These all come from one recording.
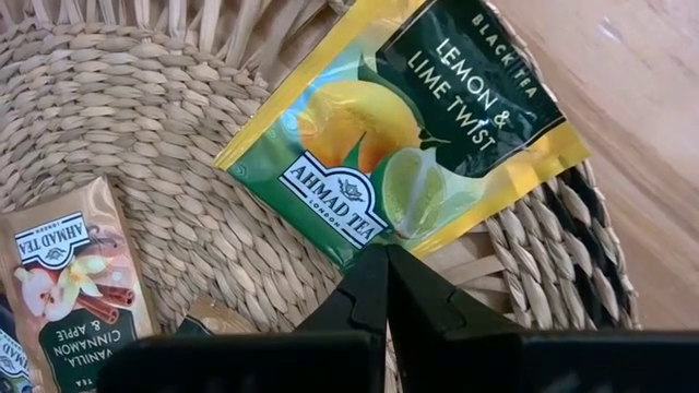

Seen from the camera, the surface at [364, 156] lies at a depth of 95 mm.
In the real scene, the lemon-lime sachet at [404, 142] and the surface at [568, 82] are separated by 45 mm, point to point.
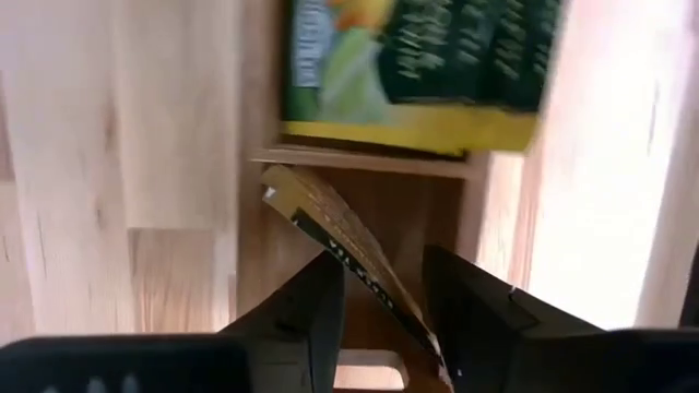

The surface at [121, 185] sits 152 mm from the camera.
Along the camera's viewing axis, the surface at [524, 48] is 91 mm out.
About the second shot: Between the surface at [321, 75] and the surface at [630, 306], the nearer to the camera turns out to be the surface at [321, 75].
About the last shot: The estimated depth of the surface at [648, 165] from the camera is 167 mm.
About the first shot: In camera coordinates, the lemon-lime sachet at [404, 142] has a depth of 92 mm.
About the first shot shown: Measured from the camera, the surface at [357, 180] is 97 mm away.
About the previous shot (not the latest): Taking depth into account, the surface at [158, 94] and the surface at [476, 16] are 102 mm apart.
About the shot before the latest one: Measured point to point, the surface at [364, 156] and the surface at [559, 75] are 55 mm apart.
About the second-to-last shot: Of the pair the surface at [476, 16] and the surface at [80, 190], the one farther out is the surface at [80, 190].
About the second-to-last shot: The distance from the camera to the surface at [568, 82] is 91 mm.
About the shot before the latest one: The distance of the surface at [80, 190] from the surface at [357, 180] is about 108 mm.
